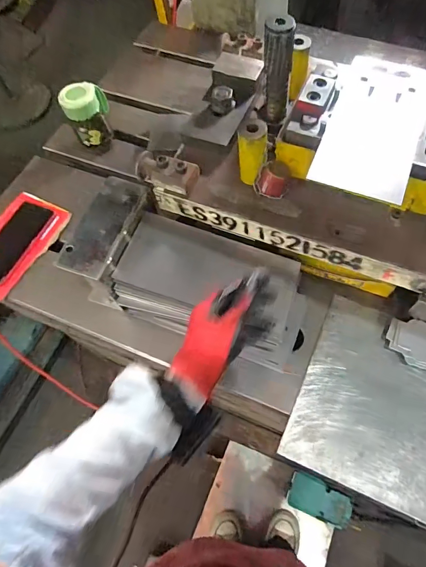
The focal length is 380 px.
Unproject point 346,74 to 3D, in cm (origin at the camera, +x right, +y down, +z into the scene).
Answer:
(20.1, -31.6, 53.6)

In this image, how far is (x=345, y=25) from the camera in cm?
182.9

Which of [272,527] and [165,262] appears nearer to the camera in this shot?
[165,262]

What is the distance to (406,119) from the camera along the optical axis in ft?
1.599

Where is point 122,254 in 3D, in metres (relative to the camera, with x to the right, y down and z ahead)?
(-0.133, -0.046, 0.586)

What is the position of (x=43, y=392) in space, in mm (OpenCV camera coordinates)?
(-684, 439, 1670)

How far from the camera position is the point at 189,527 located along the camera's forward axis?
4.124 ft

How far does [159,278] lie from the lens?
0.598m

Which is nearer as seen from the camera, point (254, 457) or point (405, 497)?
point (405, 497)

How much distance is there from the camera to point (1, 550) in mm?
308

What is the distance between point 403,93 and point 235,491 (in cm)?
121.4

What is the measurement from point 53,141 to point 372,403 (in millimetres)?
797

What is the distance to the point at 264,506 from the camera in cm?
122.6

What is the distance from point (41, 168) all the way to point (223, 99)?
1.397 ft

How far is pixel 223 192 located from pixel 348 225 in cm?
19.7

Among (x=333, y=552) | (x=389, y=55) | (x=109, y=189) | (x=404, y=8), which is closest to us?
(x=109, y=189)

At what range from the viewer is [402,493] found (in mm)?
499

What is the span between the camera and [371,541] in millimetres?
1247

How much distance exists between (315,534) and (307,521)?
0.129 feet

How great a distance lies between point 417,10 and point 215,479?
2.075 m

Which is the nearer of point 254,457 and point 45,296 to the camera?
point 45,296

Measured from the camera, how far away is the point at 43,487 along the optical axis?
1.161 feet

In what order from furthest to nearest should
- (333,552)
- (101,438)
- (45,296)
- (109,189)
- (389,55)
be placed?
(333,552) > (389,55) > (45,296) > (109,189) > (101,438)
